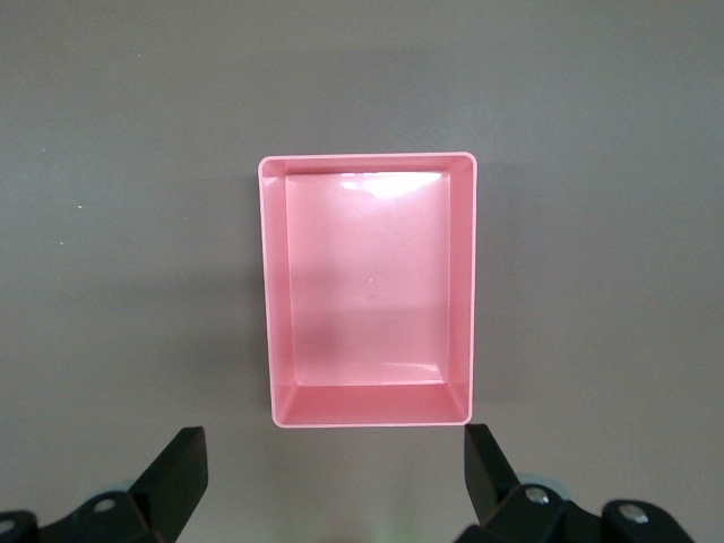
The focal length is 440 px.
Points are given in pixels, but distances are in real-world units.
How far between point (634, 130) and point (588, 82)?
0.087 meters

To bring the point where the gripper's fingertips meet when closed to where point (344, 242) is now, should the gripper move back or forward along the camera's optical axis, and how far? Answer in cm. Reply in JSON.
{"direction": "forward", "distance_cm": 43.1}

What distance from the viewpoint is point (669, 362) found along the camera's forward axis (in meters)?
0.615

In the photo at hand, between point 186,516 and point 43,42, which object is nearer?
point 186,516

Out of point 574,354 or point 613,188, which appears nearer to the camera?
point 613,188

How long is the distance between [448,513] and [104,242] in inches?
24.96

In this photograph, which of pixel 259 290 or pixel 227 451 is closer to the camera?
pixel 259 290

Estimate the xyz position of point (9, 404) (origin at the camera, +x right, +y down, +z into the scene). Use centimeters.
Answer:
(-52.7, 19.5, 64.3)

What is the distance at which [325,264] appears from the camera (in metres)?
0.601

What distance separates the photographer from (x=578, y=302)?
0.602m

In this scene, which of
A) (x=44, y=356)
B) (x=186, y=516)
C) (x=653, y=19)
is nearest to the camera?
(x=186, y=516)

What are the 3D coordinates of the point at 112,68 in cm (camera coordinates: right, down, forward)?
(-32.5, -26.4, 55.8)

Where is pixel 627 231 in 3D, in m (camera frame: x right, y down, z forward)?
(0.352, -0.056, 0.583)

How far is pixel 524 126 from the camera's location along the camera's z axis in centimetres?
56.2

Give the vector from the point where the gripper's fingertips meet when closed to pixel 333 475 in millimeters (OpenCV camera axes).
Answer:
(-37, 243, 488)

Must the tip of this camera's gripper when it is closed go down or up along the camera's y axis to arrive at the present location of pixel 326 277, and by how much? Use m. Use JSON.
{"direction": "up", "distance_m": 0.054}

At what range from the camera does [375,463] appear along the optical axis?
646 mm

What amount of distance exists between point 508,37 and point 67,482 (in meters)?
0.894

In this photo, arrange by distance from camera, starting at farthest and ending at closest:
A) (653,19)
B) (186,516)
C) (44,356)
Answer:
1. (44,356)
2. (653,19)
3. (186,516)

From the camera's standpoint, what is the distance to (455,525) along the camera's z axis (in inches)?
26.00

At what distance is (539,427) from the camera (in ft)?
2.087

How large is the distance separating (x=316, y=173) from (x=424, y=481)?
47.3 cm

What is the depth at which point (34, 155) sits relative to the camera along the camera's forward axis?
578 millimetres

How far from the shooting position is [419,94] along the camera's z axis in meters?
0.558

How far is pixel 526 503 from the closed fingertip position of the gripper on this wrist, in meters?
0.079

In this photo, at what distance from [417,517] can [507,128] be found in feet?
1.890

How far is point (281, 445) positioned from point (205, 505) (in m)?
0.158
